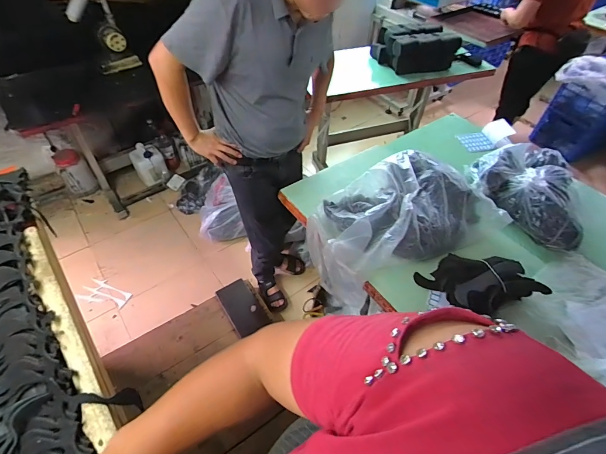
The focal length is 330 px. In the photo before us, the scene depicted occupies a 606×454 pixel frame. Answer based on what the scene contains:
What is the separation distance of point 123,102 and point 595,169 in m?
2.862

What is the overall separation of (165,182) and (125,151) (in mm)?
317

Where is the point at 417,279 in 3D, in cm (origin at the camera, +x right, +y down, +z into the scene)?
(34.8, 15.9, 99.6)

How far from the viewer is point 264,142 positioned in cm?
110.0

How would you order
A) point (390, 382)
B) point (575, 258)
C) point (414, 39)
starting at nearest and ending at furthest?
point (390, 382) < point (575, 258) < point (414, 39)

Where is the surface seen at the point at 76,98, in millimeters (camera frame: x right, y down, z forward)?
(-1248, -707, 1810)

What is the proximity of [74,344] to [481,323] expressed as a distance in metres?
0.609

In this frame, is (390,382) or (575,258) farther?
(575,258)

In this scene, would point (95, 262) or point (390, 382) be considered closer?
point (390, 382)

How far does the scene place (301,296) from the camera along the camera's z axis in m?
1.788

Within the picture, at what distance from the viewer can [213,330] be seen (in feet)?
4.944

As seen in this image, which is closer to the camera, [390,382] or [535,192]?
[390,382]

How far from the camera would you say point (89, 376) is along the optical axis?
508 mm

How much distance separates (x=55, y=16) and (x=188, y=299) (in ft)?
5.169

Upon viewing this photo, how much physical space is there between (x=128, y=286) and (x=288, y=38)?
154.9 cm

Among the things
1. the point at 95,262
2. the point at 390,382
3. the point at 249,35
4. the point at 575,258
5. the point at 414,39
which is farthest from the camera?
the point at 95,262

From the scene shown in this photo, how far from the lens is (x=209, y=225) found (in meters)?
1.897

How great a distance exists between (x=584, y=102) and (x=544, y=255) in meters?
1.376

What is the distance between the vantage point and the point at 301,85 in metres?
1.057

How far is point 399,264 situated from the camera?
0.980 metres

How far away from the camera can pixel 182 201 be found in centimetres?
217.1

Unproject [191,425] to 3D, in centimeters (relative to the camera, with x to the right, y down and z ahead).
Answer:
(-12.4, 22.0, 36.4)

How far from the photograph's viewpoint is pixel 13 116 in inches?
62.91
